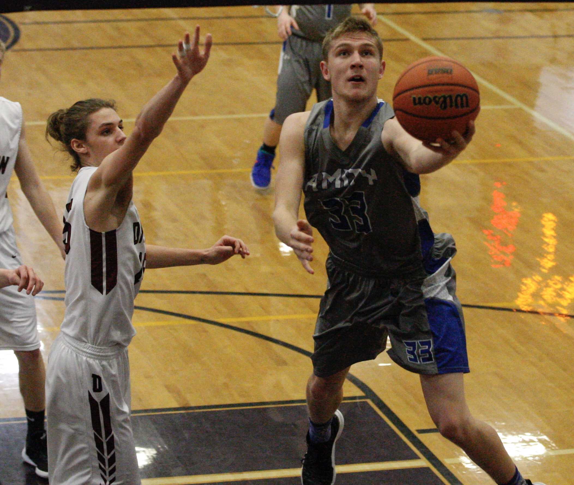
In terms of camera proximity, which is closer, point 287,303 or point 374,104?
point 374,104

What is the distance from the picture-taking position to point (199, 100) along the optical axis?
774 inches

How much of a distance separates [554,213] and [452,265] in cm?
181

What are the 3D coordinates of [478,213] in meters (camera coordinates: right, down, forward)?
(1.51, -0.23, 14.62)

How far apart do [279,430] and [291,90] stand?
6.26 metres

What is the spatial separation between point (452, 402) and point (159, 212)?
756 centimetres

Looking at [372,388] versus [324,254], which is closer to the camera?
[372,388]

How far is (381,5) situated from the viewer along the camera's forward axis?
27469mm

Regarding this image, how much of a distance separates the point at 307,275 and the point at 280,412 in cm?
338

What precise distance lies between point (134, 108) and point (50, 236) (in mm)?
5187

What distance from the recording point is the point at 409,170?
7.07 m

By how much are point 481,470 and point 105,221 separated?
9.71 ft

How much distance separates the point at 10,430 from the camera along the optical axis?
9031 millimetres

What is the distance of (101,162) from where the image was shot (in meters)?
6.53

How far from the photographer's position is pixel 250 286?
12398mm

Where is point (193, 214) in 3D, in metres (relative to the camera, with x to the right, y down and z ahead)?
(-0.73, -0.22, 14.48)

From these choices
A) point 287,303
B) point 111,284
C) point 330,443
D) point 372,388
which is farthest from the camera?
point 287,303

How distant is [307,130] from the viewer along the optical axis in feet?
24.8

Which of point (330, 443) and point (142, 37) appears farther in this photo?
point (142, 37)

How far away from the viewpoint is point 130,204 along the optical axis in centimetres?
648

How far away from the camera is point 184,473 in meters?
8.41

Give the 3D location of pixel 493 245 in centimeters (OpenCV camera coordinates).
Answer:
(152, 2, 1357)

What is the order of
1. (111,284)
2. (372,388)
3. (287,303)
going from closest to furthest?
(111,284) < (372,388) < (287,303)
